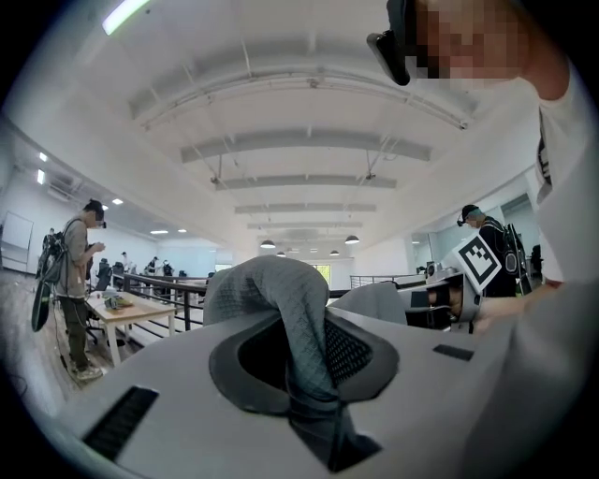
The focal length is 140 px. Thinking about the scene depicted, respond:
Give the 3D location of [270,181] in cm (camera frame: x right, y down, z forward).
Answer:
(-83.3, -161.3, 374.6)

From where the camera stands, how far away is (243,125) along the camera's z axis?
2050 mm

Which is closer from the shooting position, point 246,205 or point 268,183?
point 268,183

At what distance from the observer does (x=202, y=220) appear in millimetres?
3437

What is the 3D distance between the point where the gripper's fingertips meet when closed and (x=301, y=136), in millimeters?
3003

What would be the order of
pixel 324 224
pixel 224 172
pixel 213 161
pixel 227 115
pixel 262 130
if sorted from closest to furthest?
pixel 227 115
pixel 262 130
pixel 213 161
pixel 224 172
pixel 324 224

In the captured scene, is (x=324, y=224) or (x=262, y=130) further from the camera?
(x=324, y=224)

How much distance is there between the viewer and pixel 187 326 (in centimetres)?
120.1

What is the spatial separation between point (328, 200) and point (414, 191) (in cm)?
270.8

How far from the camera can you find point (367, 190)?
13.288ft

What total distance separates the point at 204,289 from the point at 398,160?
4370 mm

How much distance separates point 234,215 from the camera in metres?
5.339

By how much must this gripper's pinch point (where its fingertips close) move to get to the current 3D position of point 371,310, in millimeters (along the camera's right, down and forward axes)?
(76, 32, 36)

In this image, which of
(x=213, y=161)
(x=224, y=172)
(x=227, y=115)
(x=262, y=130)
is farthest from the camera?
(x=224, y=172)

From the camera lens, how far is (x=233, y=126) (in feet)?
6.656

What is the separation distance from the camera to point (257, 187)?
3.919 metres

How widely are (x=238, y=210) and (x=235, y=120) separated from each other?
11.610 feet

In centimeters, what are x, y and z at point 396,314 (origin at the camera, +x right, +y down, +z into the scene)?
(10.8, 8.5, 12.8)

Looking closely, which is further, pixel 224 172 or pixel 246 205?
pixel 246 205

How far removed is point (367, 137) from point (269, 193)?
3.133 metres

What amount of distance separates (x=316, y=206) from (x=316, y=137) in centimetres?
286.6

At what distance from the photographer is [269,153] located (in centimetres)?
284.8

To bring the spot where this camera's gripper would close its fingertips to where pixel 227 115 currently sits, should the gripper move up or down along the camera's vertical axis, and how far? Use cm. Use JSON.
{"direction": "up", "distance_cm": 213.3}

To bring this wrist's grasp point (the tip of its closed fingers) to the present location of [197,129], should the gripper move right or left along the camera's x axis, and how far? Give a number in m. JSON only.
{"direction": "left", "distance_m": 1.914}

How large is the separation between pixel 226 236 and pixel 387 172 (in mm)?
5465

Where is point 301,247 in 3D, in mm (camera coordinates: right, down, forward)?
(91, 401, 6263)

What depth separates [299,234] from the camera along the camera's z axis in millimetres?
6136
